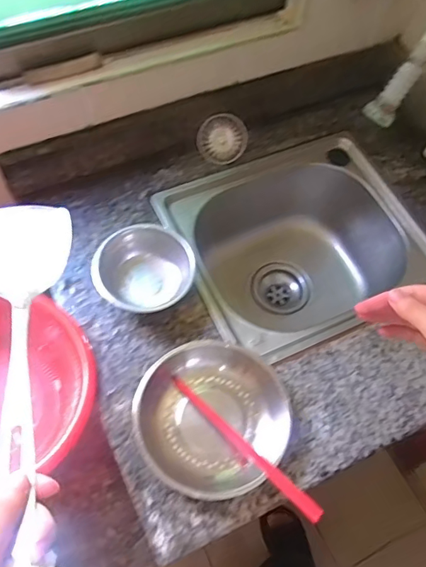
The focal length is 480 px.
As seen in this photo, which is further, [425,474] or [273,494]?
[425,474]

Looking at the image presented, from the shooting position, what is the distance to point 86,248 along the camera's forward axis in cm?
72.1

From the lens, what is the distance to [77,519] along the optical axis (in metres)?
0.67

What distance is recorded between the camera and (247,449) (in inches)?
22.14

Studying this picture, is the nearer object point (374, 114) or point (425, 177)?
point (374, 114)

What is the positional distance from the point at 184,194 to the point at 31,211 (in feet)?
1.11

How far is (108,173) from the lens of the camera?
2.622 ft

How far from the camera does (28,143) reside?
68.8cm

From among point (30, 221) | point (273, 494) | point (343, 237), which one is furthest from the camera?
point (343, 237)

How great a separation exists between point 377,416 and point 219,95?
0.55 m

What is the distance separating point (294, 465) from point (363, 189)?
18.19 inches

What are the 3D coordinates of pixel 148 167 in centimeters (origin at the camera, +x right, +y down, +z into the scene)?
(-10.5, -18.8, 79.5)

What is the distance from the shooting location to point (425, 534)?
1.33 meters

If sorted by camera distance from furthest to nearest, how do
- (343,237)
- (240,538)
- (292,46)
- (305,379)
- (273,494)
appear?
(240,538)
(343,237)
(292,46)
(305,379)
(273,494)

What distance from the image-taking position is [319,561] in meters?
1.25

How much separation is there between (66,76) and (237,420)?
0.53 metres

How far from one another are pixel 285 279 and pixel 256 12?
44.6 centimetres

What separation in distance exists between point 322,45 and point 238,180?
243 millimetres

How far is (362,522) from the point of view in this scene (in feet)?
4.51

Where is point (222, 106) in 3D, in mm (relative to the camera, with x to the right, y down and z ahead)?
(16, -289, 806)

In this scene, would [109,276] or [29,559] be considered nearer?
[29,559]

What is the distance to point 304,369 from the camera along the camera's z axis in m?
0.65

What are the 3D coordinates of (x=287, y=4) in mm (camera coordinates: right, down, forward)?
(111, -421, 752)
